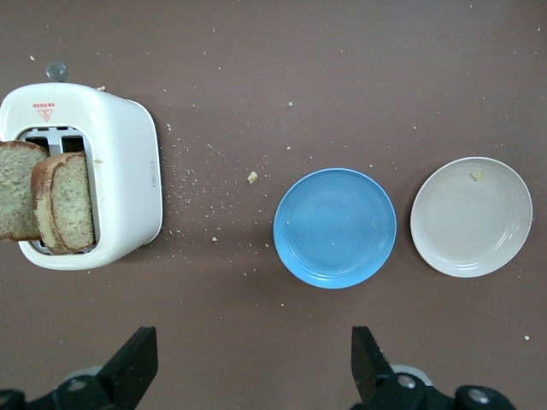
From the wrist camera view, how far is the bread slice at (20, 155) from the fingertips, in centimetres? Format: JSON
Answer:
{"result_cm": 34.6}
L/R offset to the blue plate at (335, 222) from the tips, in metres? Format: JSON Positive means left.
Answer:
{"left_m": -0.107}
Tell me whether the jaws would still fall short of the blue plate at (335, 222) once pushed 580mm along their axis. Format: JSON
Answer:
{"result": false}
